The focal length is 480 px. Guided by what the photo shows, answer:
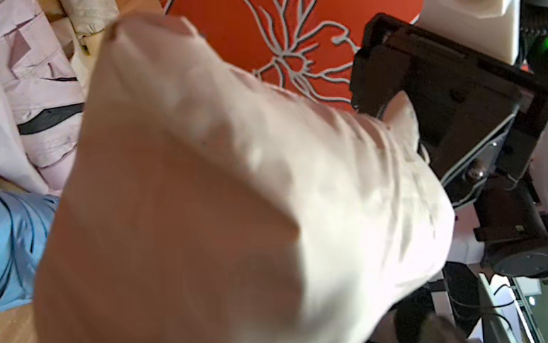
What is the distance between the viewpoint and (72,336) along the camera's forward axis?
0.082 metres

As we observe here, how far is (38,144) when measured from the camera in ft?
1.147

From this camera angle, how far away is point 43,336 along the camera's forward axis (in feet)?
0.273

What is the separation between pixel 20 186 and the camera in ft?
1.128

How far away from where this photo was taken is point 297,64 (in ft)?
2.595

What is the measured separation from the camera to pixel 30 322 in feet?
1.170

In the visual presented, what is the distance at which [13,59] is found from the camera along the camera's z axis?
12.30 inches

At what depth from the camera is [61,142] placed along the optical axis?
0.368 m

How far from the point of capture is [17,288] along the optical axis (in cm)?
29.9

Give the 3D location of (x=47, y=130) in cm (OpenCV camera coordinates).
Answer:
(-17.0, -3.0, 35.2)
